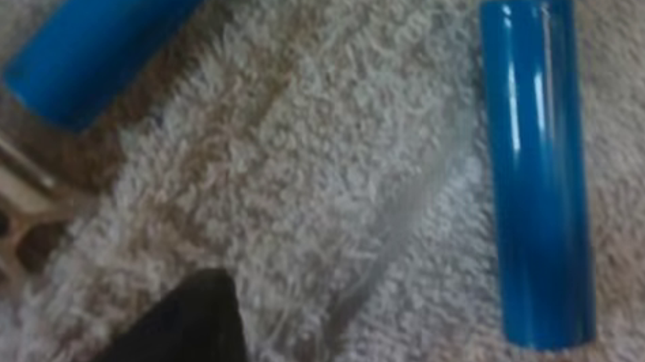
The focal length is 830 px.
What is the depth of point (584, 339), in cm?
15.3
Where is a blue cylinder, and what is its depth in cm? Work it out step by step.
Position in the image: (528, 37)
Endpoints: (493, 176), (582, 170)
Apparent span = sqrt((582 - 493)^2 + (176 - 170)^2) = 89 px
True span: about 1.7 cm
Distance from the camera = focal length * true span / apparent span = 830 * 1.7 / 89 = 15.9 cm
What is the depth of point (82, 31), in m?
0.147
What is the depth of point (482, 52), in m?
0.158
